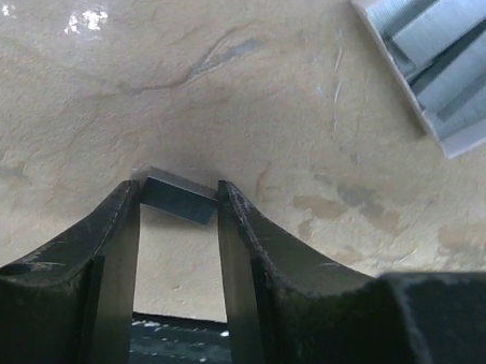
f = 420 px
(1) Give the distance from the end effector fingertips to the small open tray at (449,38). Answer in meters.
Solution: That's about 0.093 meters.
